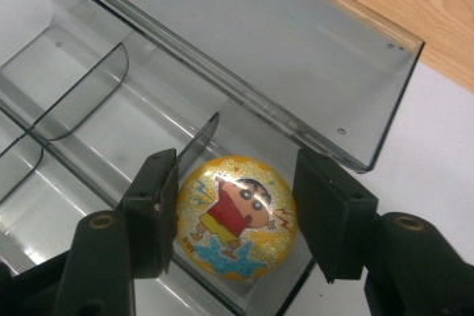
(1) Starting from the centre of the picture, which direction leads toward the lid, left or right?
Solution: right
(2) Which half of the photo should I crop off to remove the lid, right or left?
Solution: right
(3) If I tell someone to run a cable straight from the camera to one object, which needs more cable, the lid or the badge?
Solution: the lid
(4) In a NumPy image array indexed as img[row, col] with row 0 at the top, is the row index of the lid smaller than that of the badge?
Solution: yes
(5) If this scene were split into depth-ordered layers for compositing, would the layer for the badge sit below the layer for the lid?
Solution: no
